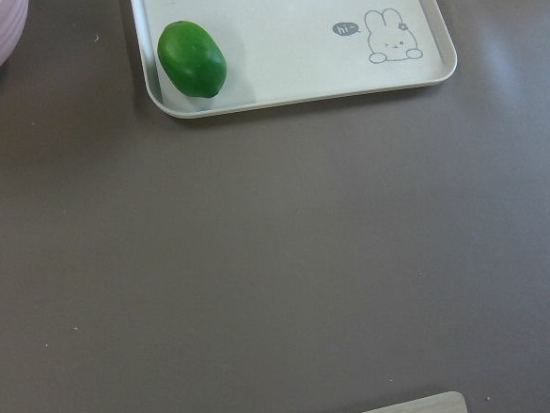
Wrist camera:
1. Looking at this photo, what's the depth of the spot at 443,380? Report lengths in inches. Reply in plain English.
The spot at 443,380 is at a depth of 14 inches.
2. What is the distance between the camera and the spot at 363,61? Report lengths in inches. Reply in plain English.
The spot at 363,61 sits 17 inches from the camera.
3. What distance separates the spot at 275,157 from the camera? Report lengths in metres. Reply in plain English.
The z-distance from the camera to the spot at 275,157 is 0.39 metres.
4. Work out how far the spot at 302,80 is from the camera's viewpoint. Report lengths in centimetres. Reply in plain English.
The spot at 302,80 sits 42 centimetres from the camera.
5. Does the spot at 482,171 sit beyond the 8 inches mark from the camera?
yes
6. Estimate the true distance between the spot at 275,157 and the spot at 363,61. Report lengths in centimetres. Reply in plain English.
distance from the spot at 275,157 to the spot at 363,61 is roughly 14 centimetres
